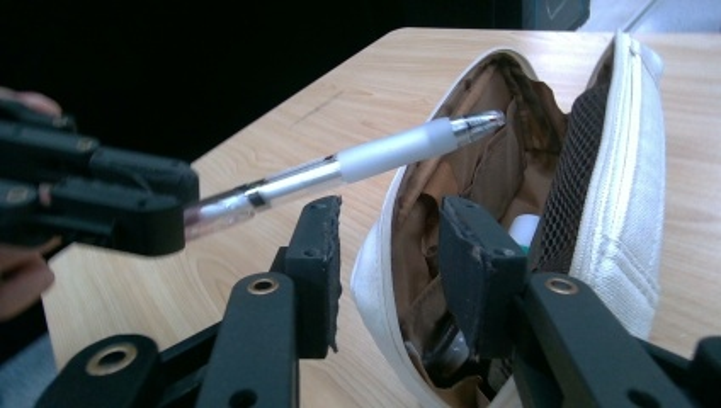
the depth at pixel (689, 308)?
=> approx. 18.5 cm
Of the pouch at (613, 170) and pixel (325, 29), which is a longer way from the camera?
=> pixel (325, 29)
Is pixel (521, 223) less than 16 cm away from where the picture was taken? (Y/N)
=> N
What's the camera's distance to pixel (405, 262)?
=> approx. 16.0 cm
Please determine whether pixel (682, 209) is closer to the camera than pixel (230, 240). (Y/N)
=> Y
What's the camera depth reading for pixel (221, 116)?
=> approx. 112.1 cm
